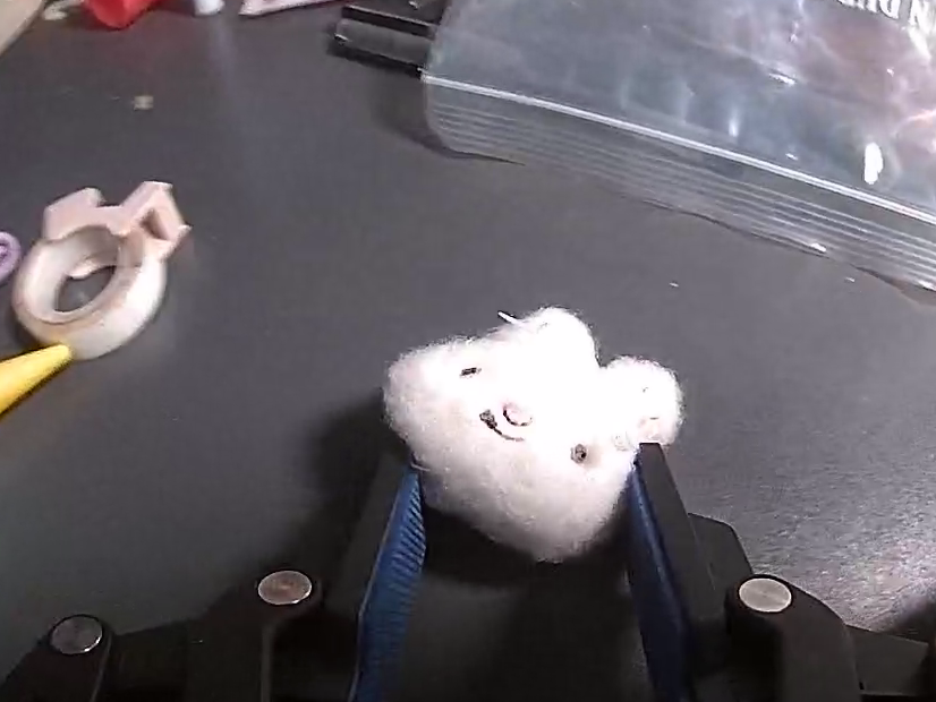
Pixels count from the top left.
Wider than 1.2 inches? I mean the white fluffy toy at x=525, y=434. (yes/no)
Yes
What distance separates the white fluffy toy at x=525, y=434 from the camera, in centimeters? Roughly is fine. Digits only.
11
